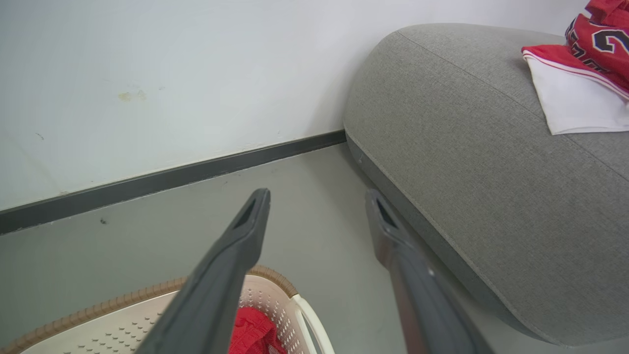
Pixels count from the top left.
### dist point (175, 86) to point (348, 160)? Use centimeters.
Roughly 42.9 centimeters.

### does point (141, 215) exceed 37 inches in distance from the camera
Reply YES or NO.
NO

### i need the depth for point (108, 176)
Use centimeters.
I'd estimate 40.6 centimeters.

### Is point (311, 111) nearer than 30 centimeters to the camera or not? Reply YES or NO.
NO

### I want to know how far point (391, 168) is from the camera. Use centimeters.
45.9 centimeters from the camera.

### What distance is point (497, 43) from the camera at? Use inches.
About 14.4 inches from the camera.

